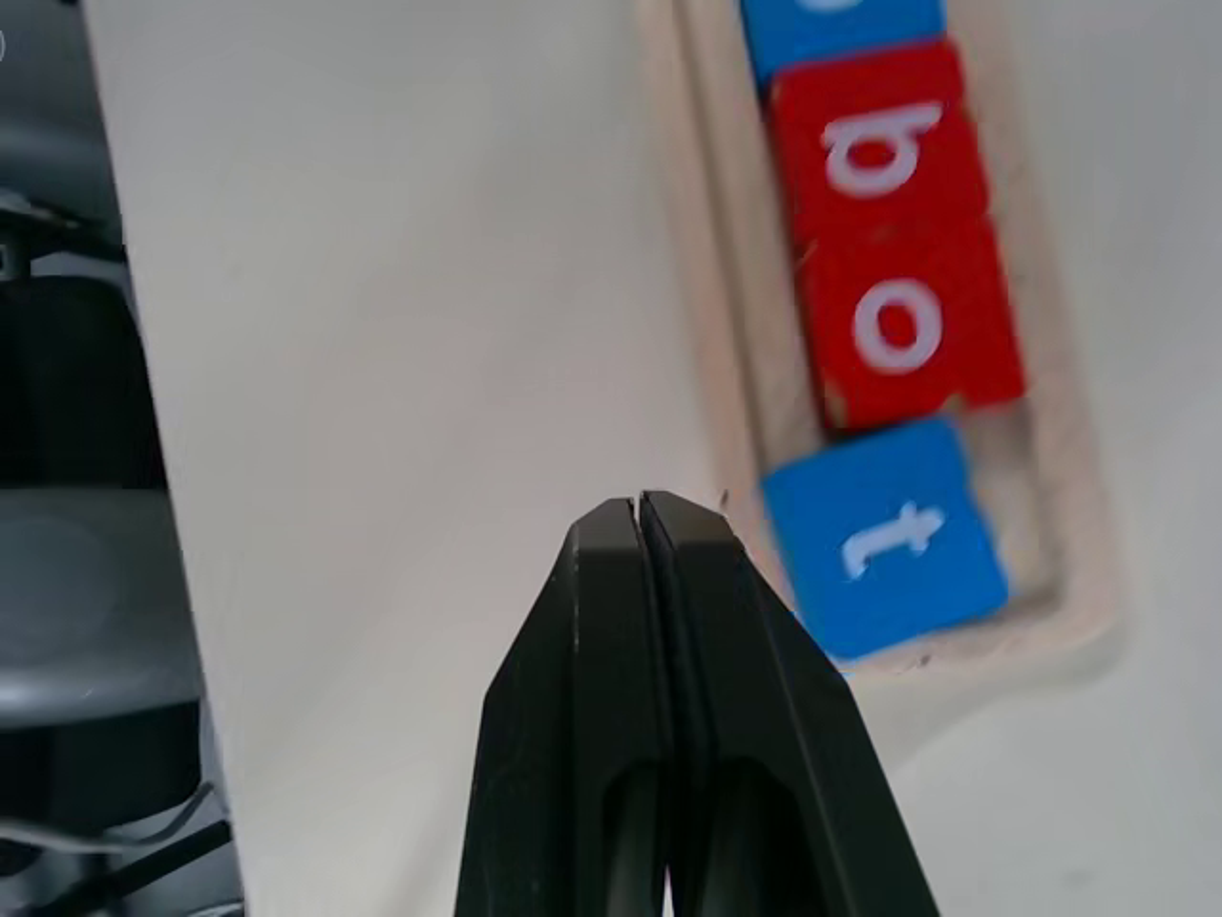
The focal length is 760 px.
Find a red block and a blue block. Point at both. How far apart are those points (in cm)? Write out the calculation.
Red block: at (909, 325), depth: about 12.0 cm
Blue block: at (888, 554), depth: about 11.9 cm
Difference across the image: about 3.7 cm
Depth difference = 12.0 - 11.9 = 0.1 cm
Total distance = sqrt(difference across the image^2 + depth difference^2) = sqrt(3.7^2 + 0.1^2) = 3.7 cm
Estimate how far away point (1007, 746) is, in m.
0.12
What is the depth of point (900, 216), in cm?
12.1
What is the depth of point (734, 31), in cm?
13.6
